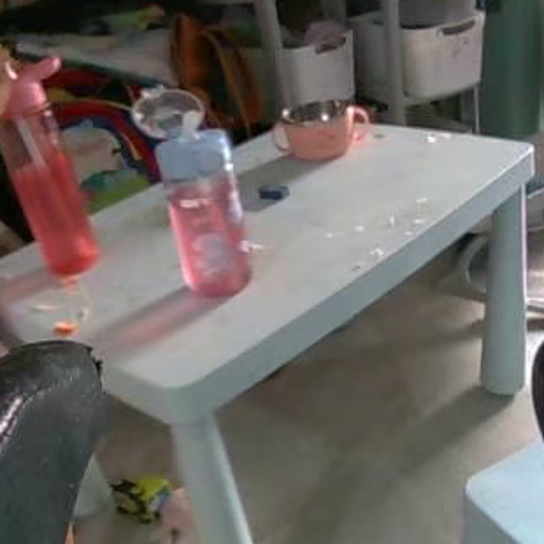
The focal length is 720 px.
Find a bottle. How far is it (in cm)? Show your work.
Position in the image: (27, 136)
Edge pixels: (21, 69), (64, 279)
Apparent size = sqrt((64 - 21)**2 + (279 - 69)**2) = 214 px
True size ~ 26.2 cm
Depth = focal length * true size / apparent size = 720 * 26.2 / 214 = 88.1 cm
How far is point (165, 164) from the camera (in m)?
0.76
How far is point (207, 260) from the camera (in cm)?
79.8
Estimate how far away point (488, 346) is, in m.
1.22
